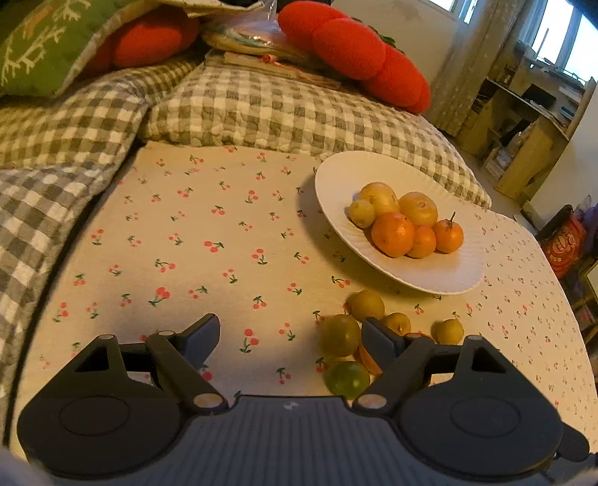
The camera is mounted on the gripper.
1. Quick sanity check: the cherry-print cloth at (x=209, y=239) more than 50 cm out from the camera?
no
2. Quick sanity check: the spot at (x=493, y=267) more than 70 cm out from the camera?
no
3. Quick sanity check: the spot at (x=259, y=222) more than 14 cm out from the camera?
yes
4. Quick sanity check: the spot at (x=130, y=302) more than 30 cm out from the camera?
no
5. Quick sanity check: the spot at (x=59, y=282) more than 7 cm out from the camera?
yes
